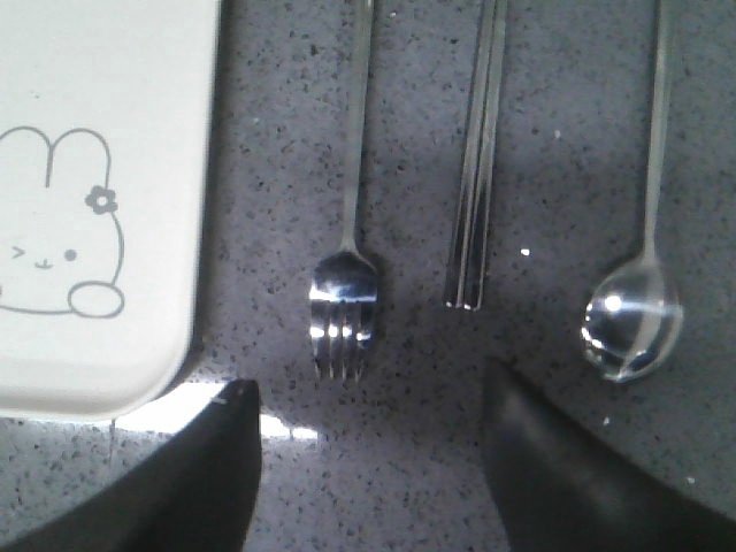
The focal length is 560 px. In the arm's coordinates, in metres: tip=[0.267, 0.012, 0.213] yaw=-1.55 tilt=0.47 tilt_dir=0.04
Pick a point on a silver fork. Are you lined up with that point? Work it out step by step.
Silver fork: at (343, 293)
Spot straight below the gripper: (380, 375)
Error right in the image ≈ -0.013 m
Error up in the image ≈ 0.031 m
Image right, in the arm's axes = (cos(yaw), sin(yaw)) = (cos(-1.55), sin(-1.55)) = (0.021, -1.000)
Image up, in the arm's axes = (-sin(yaw), cos(yaw)) = (1.000, 0.021)
Move = error right × image right + error up × image up = -0.013 × (0.021, -1.000) + 0.031 × (1.000, 0.021) = (0.031, 0.014) m
Target = tip + move = (0.267, 0.012) + (0.031, 0.014) = (0.298, 0.026) m
Distance to move = √(0.031² + 0.014²) = 0.034 m
Lined up (within 0.02 m)? 0.034 ≥ 0.02, so no
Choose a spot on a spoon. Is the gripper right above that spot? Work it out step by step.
Spoon: at (633, 324)
Spot straight below the gripper: (380, 375)
Error right in the image ≈ 0.097 m
Error up in the image ≈ 0.018 m
Image right, in the arm's axes = (cos(yaw), sin(yaw)) = (cos(-1.55), sin(-1.55)) = (0.021, -1.000)
Image up, in the arm's axes = (-sin(yaw), cos(yaw)) = (1.000, 0.021)
Move = error right × image right + error up × image up = 0.097 × (0.021, -1.000) + 0.018 × (1.000, 0.021) = (0.020, -0.097) m
Target = tip + move = (0.267, 0.012) + (0.020, -0.097) = (0.287, -0.085) m
Distance to move = √(0.020² + (-0.097)²) = 0.099 m
Lined up (within 0.02 m)? 0.099 ≥ 0.02, so no
